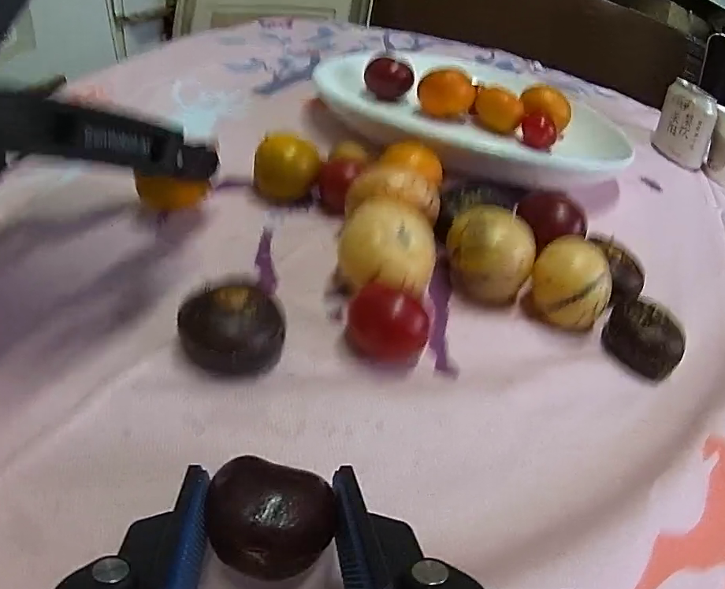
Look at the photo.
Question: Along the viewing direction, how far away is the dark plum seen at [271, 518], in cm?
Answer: Approximately 9.7 centimetres.

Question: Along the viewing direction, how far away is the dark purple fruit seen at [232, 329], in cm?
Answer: Approximately 16.2 centimetres.

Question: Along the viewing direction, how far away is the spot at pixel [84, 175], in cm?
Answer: Approximately 27.6 centimetres.

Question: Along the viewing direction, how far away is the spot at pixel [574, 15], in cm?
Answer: Approximately 99.9 centimetres.

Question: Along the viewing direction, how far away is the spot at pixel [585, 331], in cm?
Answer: Approximately 21.3 centimetres.

